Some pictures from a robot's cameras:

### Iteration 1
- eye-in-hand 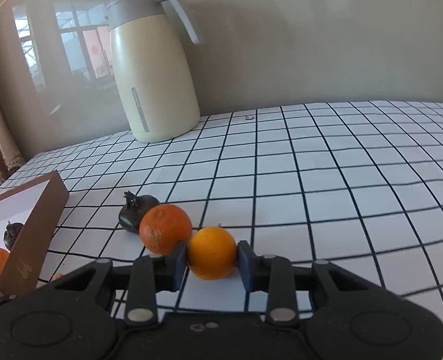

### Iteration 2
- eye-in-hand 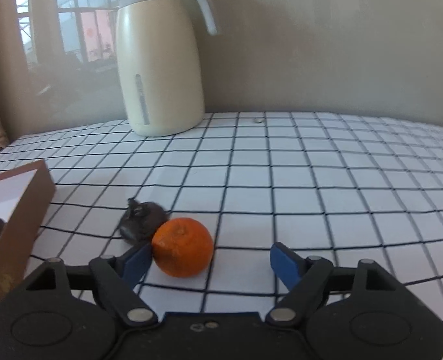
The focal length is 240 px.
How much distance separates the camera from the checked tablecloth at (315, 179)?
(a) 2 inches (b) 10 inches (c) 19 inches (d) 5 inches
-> b
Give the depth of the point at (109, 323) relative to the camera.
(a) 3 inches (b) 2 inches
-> b
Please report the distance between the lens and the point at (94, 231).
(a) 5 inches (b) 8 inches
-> b
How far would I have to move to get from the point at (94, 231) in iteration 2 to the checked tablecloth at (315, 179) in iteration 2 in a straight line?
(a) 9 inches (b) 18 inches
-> a
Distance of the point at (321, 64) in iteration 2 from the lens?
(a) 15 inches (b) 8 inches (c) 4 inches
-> a
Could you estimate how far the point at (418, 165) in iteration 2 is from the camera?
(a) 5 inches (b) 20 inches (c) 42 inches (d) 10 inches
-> d
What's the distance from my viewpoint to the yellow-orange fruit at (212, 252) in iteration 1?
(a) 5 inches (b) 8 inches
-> a
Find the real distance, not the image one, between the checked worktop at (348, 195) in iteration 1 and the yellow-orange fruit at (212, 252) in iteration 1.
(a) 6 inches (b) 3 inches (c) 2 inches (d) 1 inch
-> a
